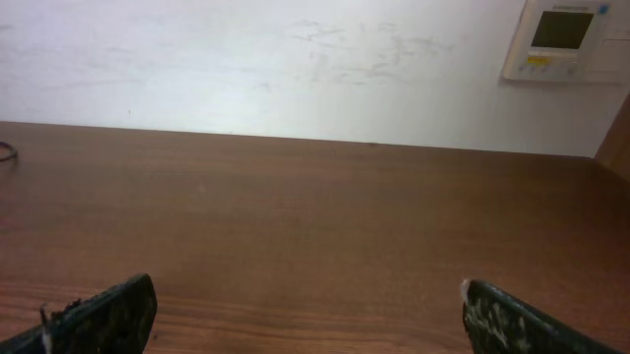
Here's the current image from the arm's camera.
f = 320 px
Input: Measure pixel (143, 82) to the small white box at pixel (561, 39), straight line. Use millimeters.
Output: 725 millimeters
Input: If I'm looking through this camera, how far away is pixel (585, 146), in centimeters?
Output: 62.1 centimeters
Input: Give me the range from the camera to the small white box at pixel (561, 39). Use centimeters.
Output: 52.0 centimeters
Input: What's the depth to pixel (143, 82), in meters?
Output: 0.582 meters
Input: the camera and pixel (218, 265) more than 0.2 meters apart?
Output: yes
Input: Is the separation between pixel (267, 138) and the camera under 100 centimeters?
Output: yes
